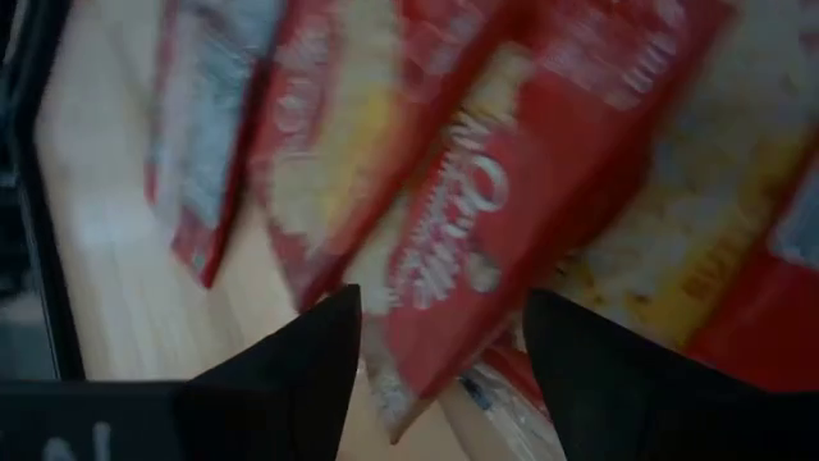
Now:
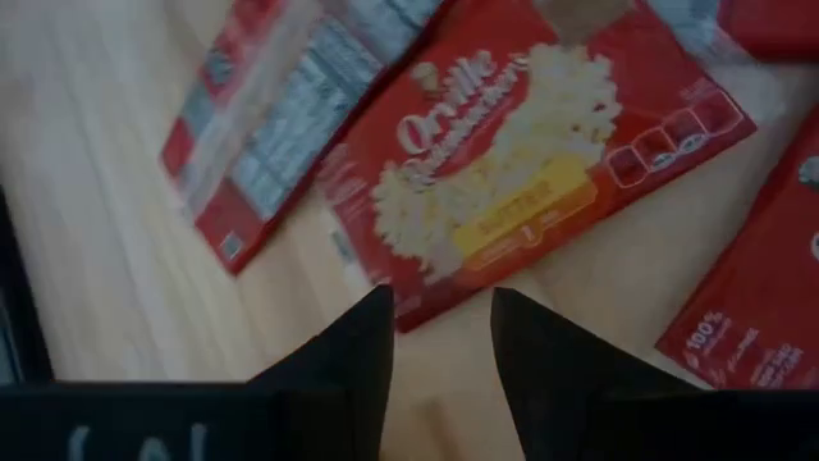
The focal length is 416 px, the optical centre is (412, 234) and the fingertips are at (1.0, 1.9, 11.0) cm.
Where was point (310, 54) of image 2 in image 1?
[200, 70]
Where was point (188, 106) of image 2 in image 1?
[151, 148]
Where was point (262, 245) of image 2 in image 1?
[221, 256]
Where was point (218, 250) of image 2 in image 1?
[191, 265]
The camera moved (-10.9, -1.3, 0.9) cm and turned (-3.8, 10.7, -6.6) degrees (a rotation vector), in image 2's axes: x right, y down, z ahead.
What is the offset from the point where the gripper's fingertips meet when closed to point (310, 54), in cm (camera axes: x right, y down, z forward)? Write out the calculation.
Same point in image 1: (200, 70)
Lens distortion: small
With the camera's turn undone = (200, 70) rotated by (3.8, -10.7, 6.6) degrees = (108, -18)
Disparity in x = 108 - 310 = -202 px
Pixels from centre = 108 - 412 = -304 px
Depth = (focal length * move right - pixels from centre * move ahead) / disparity = (416 * (-10.9) - (-304) * 0.9) / (-202) = (-4534.4 - (-273.6)) / (-202) = -4260.8 / (-202) = 21.1 cm
Right of the camera = (x - centre x) * depth / focal length = (310 - 412) * 21.1 / 416 = -5.2 cm
Down from the camera = (y - centre y) * depth / focal length = (54 - 234) * 21.1 / 416 = -9.1 cm
Offset = (right, down, depth) - fingertips = (-5.2, -9.1, 21.1) - (1.0, 1.9, 11.0) = (-6.2, -11.0, 10.1) cm
Would the fingertips close on that exact spot? no
